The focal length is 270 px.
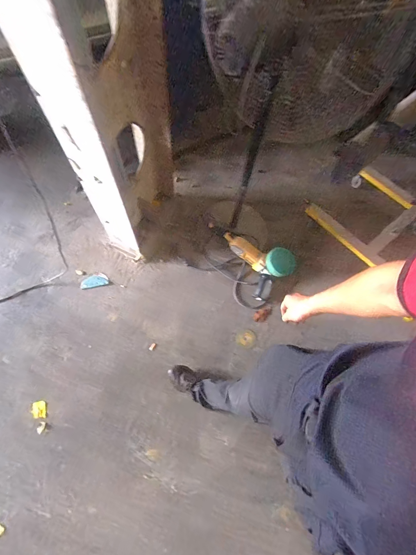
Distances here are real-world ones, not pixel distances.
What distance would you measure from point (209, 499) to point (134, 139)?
161.4 cm

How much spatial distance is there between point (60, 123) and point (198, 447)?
4.519 ft

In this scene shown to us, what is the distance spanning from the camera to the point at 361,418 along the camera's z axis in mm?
368

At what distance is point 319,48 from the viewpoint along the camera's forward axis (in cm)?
75.4

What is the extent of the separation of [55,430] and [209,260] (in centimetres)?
114.1

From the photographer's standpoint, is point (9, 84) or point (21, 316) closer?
point (21, 316)

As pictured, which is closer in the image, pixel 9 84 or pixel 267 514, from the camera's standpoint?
pixel 267 514

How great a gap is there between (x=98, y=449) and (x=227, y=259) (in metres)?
1.13

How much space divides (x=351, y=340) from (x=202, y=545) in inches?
42.17

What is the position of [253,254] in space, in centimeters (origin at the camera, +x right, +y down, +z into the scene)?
(23.8, -12.0, 151.2)

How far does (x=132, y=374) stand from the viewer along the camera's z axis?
4.309 ft

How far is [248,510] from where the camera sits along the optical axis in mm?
1145

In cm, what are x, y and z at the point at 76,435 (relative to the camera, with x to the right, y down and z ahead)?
(-60.9, 72.7, 119.5)

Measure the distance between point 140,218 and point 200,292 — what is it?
535 mm

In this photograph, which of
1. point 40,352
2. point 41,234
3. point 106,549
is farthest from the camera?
point 41,234

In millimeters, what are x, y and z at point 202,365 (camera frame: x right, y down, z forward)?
(-35, 443, 1365)

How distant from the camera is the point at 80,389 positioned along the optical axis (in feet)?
4.18

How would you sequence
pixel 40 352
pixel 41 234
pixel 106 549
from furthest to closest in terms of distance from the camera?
pixel 41 234
pixel 40 352
pixel 106 549

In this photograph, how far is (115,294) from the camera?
4.836 feet

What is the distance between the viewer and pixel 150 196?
1.51 meters

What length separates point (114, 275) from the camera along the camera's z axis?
4.964ft

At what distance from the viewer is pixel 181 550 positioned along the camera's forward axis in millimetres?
1058

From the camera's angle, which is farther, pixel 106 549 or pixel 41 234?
pixel 41 234
